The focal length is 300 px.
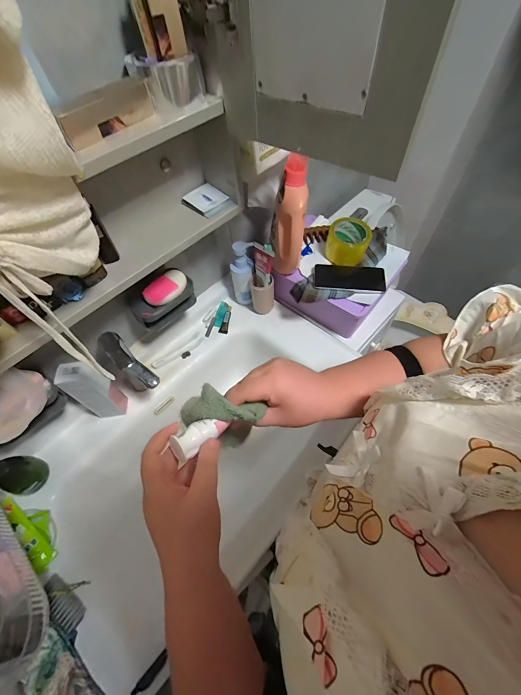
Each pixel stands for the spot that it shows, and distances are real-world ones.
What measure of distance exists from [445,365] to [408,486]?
18.1 cm

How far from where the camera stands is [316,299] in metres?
0.68

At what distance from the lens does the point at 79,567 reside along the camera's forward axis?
0.53 m

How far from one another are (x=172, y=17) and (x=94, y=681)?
91.5 cm

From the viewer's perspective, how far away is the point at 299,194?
0.59m

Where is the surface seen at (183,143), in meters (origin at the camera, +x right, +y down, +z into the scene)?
(-0.131, -0.345, 0.504)

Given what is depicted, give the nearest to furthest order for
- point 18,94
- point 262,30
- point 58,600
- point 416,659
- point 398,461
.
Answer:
point 416,659
point 398,461
point 18,94
point 262,30
point 58,600

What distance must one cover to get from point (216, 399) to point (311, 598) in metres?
0.17

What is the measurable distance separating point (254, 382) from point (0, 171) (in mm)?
283

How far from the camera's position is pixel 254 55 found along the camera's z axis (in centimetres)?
35.8

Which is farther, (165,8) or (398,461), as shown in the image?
(165,8)

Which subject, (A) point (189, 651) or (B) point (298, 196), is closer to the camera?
(A) point (189, 651)

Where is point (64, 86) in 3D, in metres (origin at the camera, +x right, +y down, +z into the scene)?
(-0.246, -0.328, 0.374)

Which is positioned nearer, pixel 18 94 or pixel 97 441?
pixel 18 94

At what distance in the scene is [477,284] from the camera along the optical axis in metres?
1.56

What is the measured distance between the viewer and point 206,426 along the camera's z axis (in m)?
0.29

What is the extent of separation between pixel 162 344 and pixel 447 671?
0.72 m

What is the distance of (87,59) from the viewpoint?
37.1 centimetres

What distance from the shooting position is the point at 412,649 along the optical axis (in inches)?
6.08

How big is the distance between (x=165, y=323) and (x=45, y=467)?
374 mm

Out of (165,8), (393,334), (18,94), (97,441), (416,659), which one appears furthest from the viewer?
(393,334)

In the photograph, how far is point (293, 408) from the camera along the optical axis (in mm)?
308

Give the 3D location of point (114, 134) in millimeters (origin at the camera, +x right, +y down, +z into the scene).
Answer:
(-187, -271, 380)
